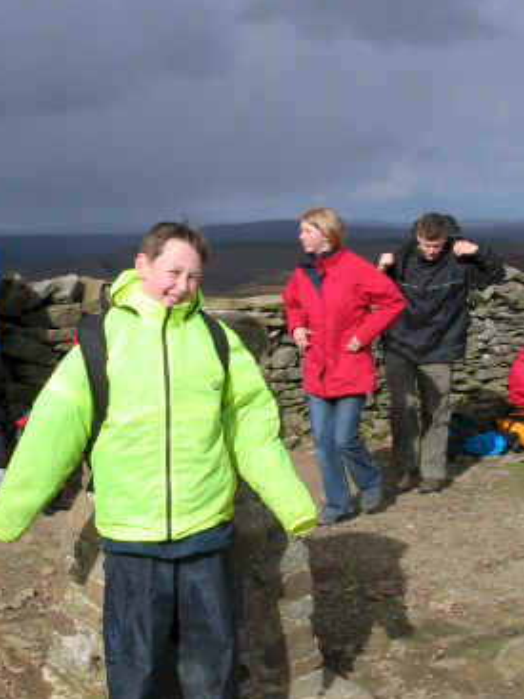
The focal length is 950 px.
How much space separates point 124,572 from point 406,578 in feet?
9.97

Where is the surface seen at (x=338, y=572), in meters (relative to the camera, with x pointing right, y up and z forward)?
(0.51, -1.49, 6.36)

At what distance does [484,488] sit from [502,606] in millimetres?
2750

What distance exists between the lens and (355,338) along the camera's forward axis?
22.5ft

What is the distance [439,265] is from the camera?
7.88 meters

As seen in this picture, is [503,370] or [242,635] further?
[503,370]

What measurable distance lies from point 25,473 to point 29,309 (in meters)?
4.97

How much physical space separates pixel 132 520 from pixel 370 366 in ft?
11.9

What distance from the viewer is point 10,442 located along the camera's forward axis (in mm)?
8235

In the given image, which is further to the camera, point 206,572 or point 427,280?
point 427,280

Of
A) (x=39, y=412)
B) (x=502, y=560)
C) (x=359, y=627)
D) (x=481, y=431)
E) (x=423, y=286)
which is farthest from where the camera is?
(x=481, y=431)

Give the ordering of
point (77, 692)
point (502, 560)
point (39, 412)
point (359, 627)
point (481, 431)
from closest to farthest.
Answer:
point (39, 412)
point (77, 692)
point (359, 627)
point (502, 560)
point (481, 431)

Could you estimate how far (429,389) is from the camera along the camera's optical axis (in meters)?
8.08

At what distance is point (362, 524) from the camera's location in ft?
24.1

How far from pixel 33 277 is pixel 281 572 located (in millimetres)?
5311

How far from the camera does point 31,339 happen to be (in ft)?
27.3

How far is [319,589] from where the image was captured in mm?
6049

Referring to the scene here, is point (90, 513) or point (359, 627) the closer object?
point (90, 513)

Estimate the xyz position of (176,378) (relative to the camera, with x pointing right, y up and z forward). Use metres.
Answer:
(-0.33, -0.11, 3.62)

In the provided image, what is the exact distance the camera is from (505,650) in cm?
501

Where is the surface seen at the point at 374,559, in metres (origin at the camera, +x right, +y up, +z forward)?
(0.77, -1.45, 6.60)

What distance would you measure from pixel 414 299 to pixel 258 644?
410 centimetres

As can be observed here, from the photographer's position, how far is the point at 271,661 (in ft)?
14.3
